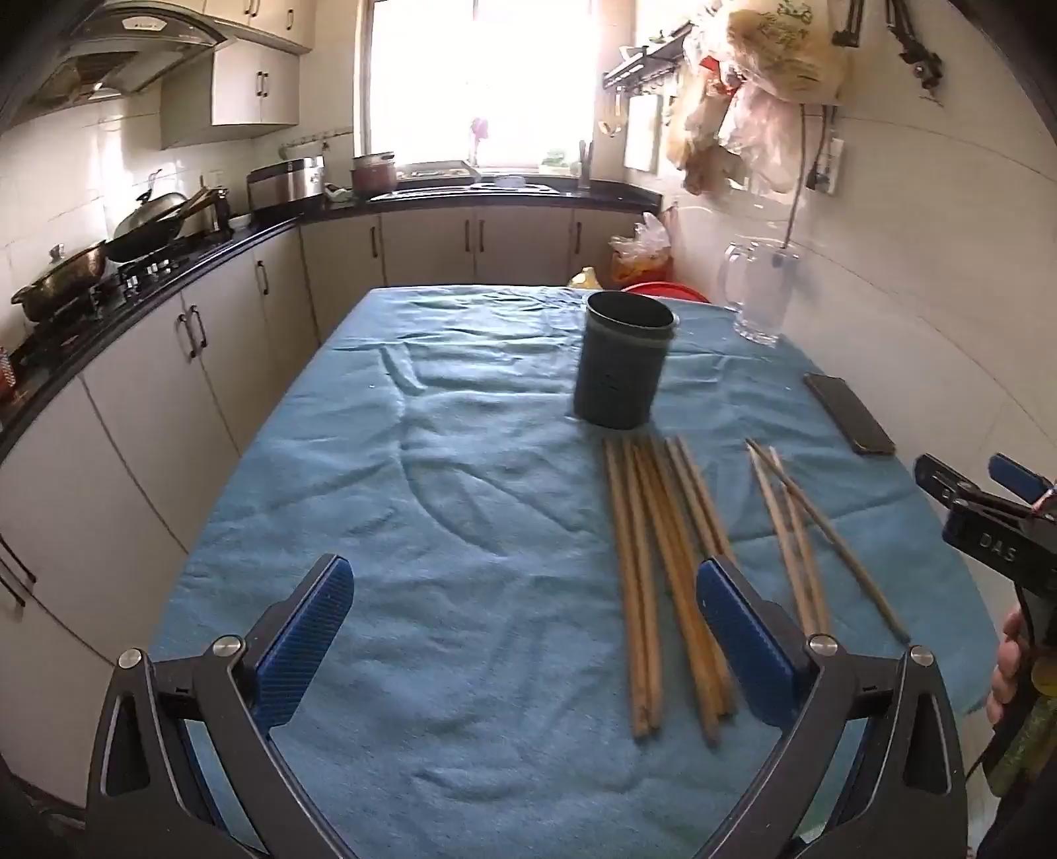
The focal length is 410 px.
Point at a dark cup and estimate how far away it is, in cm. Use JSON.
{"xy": [629, 329], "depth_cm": 29.2}
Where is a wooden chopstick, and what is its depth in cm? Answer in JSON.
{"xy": [812, 511], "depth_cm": 27.7}
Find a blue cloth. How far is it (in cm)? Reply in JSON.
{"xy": [460, 720], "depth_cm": 16.3}
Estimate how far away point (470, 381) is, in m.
0.40
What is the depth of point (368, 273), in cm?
145.9
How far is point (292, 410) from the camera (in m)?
0.35
